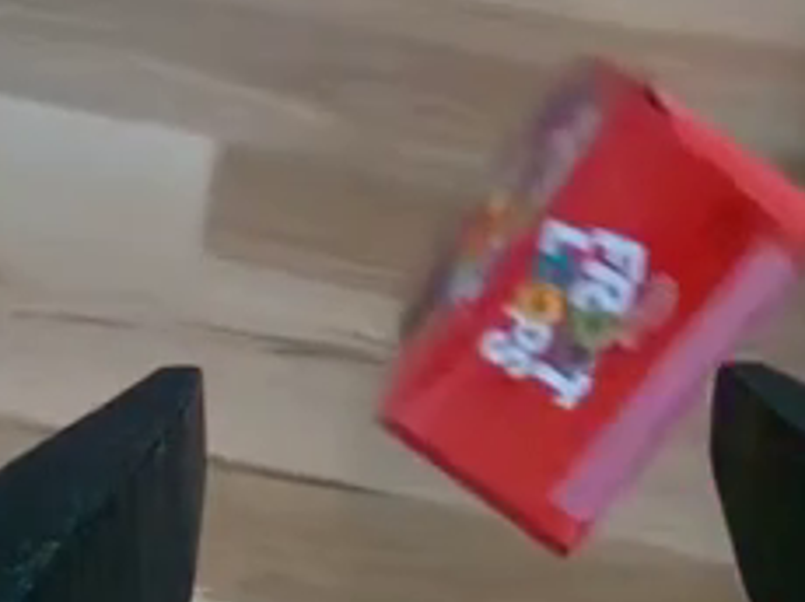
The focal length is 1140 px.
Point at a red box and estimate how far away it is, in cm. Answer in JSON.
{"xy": [635, 246], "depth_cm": 17.9}
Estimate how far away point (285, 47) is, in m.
0.303
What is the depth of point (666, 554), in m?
0.318
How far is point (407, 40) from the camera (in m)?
0.300
